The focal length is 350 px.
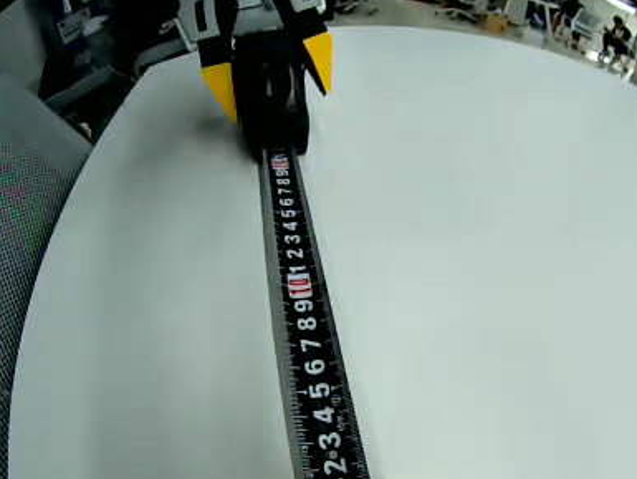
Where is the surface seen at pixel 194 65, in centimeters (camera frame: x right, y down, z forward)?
(-16.9, -24.8, 42.2)

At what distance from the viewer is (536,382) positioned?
0.132m

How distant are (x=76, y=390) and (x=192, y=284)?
0.089 metres

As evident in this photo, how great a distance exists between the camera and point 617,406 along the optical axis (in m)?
0.117

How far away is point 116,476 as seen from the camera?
0.115 meters

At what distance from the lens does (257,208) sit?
21.3 centimetres

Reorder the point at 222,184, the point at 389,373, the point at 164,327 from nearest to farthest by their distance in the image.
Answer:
the point at 389,373 < the point at 164,327 < the point at 222,184

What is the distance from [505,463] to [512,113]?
1.010 ft

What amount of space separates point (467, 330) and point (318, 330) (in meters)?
0.072

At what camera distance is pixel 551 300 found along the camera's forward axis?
0.526 ft

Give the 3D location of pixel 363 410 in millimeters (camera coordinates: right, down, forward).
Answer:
(18, 70, 132)

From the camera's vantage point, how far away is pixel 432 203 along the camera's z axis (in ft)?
0.683

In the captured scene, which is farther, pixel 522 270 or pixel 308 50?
pixel 308 50

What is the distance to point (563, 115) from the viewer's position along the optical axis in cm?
30.7

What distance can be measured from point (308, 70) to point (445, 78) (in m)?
0.171

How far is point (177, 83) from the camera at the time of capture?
378 millimetres

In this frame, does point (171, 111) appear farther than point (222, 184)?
Yes

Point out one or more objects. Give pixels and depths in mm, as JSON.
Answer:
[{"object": "blade", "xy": [306, 320], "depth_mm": 148}]
